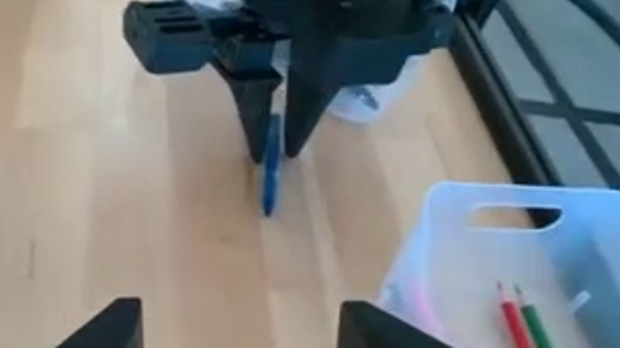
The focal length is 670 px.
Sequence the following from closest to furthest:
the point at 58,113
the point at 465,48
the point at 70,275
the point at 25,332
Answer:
the point at 25,332
the point at 70,275
the point at 58,113
the point at 465,48

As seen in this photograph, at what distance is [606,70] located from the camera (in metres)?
2.52

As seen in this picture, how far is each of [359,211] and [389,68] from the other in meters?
0.11

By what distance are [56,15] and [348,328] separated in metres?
0.41

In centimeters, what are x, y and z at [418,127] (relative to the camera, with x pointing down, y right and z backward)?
(-3.2, 7.4, -49.3)

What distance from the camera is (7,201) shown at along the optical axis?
1.095ft

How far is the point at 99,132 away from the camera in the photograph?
1.279 ft

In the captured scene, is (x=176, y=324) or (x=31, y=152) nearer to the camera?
(x=176, y=324)

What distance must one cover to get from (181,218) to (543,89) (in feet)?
6.96

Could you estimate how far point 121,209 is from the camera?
1.169 feet

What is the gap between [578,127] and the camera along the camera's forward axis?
7.283 ft

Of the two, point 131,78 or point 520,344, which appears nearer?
point 520,344

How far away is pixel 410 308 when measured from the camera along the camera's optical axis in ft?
1.07

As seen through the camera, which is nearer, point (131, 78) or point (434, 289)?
point (434, 289)

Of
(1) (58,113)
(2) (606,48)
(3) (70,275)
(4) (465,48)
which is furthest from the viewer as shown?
(2) (606,48)

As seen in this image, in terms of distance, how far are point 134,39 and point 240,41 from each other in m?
0.06

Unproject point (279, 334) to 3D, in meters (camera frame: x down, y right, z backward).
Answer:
(0.082, -0.016, -0.336)

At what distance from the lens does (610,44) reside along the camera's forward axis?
8.767ft

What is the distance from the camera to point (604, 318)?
0.38 m

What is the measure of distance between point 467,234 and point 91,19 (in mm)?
292

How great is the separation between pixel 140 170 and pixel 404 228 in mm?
163

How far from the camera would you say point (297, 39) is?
1.083 ft

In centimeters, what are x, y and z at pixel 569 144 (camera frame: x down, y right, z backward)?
(-8.2, 75.4, -214.3)
